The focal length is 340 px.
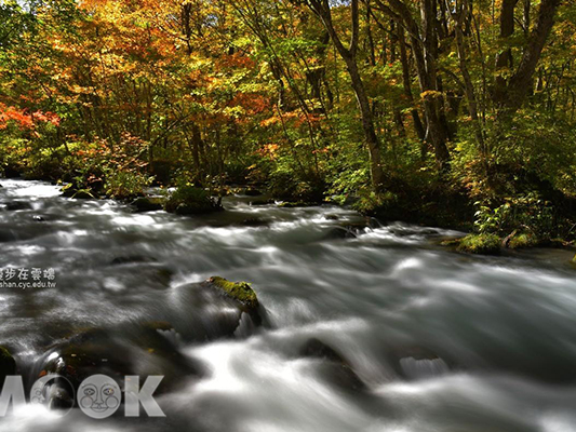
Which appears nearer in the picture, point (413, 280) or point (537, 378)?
point (537, 378)

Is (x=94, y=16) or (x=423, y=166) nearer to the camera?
(x=423, y=166)

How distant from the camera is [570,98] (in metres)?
24.5

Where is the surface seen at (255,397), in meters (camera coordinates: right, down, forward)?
(-0.30, 1.67, 3.14)

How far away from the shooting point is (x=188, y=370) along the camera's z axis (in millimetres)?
3324

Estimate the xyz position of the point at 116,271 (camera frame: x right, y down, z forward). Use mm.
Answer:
(-2858, 925, 5668)

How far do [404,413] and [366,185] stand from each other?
7.87 m

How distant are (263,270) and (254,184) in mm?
11348

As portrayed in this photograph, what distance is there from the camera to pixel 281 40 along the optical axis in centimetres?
965

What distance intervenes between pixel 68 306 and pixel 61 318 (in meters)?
0.44

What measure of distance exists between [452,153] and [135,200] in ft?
31.4

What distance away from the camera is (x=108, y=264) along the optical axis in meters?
6.02

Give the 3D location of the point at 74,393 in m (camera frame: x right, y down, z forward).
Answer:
(-1.64, 1.36, 2.62)

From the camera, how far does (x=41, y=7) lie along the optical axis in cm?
809

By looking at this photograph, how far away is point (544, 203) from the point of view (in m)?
7.31

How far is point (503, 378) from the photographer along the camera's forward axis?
354cm

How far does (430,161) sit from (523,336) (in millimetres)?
6771

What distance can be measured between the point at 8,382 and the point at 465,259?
6.70m

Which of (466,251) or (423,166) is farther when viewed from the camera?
(423,166)

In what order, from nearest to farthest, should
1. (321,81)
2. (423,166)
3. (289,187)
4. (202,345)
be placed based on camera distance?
(202,345) → (423,166) → (289,187) → (321,81)

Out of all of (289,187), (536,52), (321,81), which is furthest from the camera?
(321,81)

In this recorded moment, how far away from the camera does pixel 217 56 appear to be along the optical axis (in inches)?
500

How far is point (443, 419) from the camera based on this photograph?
9.65ft
